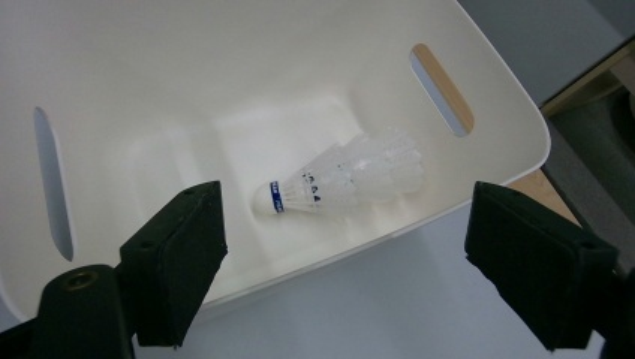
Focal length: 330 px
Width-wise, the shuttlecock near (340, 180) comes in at 63 mm.
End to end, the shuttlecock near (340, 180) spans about 150 mm.
